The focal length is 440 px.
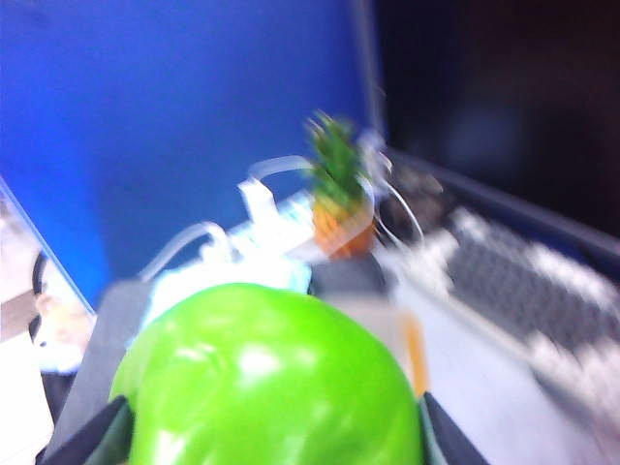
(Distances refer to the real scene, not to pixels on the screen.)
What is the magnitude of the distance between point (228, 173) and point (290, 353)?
0.668 meters

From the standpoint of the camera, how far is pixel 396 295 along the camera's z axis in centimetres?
62.5

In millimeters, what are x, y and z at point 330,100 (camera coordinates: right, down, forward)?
(27, -232, 781)

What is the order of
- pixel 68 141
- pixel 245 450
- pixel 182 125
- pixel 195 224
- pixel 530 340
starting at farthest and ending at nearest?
pixel 195 224, pixel 182 125, pixel 68 141, pixel 530 340, pixel 245 450

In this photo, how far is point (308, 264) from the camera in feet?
2.177

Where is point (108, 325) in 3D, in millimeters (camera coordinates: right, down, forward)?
(-294, 134, 631)

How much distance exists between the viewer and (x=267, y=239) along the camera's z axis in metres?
0.728

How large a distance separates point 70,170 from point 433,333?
522 millimetres

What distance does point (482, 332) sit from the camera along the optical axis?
55.2 centimetres

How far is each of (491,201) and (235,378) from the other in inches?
17.75

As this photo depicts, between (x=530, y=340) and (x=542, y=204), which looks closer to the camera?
(x=542, y=204)

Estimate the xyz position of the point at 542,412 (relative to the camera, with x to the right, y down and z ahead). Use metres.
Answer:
(0.237, 0.189, 0.462)

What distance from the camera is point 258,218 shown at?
0.742 m

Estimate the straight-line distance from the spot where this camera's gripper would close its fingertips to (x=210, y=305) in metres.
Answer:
0.025

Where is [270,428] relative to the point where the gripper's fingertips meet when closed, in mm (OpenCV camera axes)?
(1, -4, -21)

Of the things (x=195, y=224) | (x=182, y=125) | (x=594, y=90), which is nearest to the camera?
(x=594, y=90)

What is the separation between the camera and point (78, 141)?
579mm

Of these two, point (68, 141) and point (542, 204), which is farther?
point (68, 141)

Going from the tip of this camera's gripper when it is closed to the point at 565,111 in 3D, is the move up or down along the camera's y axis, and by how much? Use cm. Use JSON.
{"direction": "up", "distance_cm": 13.2}

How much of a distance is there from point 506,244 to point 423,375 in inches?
8.21

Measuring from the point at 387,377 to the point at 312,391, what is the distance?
1.9 cm

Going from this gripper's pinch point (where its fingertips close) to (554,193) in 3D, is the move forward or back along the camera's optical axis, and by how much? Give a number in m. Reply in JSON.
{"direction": "forward", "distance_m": 0.308}

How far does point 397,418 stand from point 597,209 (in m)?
0.371

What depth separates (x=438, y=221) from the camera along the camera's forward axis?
0.664m

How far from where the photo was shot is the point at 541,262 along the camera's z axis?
552 mm

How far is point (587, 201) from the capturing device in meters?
0.379

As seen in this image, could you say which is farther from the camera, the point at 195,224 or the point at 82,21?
the point at 195,224
